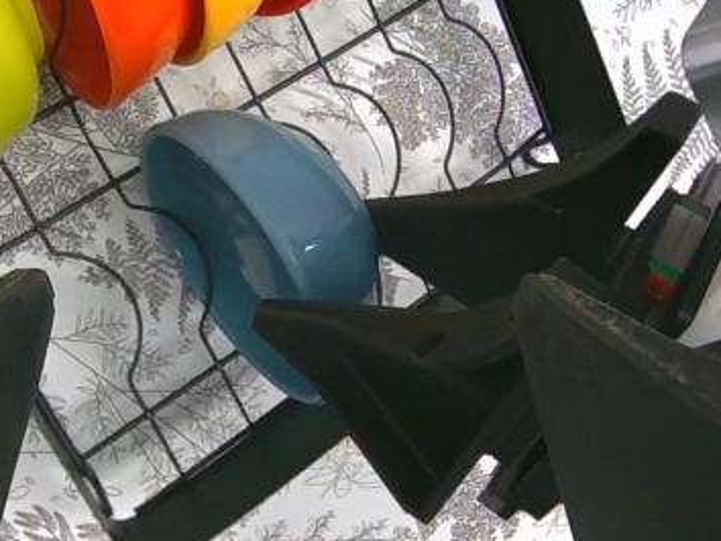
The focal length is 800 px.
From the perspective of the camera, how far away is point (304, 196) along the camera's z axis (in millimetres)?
249

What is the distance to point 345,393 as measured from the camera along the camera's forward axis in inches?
9.37

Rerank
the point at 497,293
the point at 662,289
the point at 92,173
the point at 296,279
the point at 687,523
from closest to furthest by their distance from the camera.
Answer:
1. the point at 687,523
2. the point at 662,289
3. the point at 296,279
4. the point at 497,293
5. the point at 92,173

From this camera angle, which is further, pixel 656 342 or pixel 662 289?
pixel 662 289

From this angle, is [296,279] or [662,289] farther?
[296,279]

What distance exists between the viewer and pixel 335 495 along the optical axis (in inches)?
16.08

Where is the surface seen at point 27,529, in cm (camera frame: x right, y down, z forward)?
(-14.0, 10.9, 33.5)

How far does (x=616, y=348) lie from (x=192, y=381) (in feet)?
0.907

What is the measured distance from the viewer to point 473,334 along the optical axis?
0.188 m

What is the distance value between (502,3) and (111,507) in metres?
0.306

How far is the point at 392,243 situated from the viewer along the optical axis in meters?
0.280

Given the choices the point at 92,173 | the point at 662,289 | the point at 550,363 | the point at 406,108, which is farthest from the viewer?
the point at 406,108

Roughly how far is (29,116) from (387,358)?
13.1 centimetres

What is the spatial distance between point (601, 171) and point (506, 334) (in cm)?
6.7

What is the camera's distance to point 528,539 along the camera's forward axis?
47.6 cm

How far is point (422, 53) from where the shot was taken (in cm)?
40.1

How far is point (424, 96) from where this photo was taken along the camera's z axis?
40.4 cm

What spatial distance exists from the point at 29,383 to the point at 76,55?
139 millimetres

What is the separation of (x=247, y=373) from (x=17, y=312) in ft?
0.820

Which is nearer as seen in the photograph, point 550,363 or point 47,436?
point 550,363

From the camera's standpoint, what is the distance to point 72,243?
0.328m

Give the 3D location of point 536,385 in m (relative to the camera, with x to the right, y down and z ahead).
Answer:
(0.031, 0.020, 0.146)

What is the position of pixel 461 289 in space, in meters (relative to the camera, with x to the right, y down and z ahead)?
(0.034, 0.006, 0.276)
